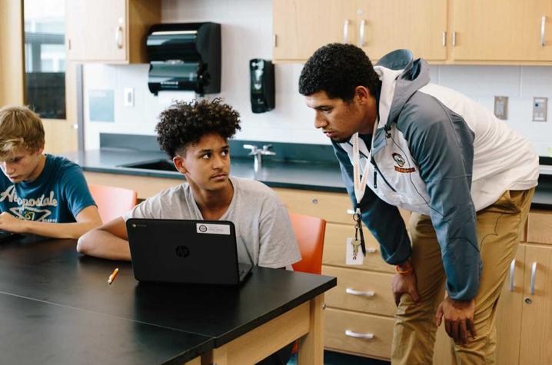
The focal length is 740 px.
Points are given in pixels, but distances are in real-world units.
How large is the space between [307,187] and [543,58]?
115cm

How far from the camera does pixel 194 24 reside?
13.4ft

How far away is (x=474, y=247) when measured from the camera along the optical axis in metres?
2.09

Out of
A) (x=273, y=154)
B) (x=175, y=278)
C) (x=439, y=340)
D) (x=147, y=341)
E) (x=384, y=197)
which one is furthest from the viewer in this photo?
(x=273, y=154)

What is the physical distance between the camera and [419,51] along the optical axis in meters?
3.31

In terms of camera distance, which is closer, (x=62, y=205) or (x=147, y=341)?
(x=147, y=341)

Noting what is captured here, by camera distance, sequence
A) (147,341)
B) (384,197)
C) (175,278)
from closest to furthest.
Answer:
(147,341)
(175,278)
(384,197)

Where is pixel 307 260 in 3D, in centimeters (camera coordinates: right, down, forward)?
(10, 25, 236)

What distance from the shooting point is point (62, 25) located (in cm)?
514

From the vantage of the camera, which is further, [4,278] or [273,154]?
[273,154]

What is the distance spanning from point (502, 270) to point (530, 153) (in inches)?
15.0

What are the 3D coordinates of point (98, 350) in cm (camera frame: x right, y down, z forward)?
(-35, 33, 146)

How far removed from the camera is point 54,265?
2.12m

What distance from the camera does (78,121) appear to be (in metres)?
4.76

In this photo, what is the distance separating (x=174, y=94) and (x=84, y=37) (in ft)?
2.09

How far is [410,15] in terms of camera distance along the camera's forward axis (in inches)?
131

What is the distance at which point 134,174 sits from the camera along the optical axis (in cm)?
383

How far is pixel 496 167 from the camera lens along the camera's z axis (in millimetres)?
2252

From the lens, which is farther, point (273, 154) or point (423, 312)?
point (273, 154)

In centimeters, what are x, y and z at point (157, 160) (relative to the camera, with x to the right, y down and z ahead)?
(-69, -13, 427)

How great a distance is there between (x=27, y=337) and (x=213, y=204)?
2.71ft

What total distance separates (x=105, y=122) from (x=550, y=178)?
270 centimetres

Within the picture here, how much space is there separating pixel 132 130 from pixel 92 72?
0.48 meters
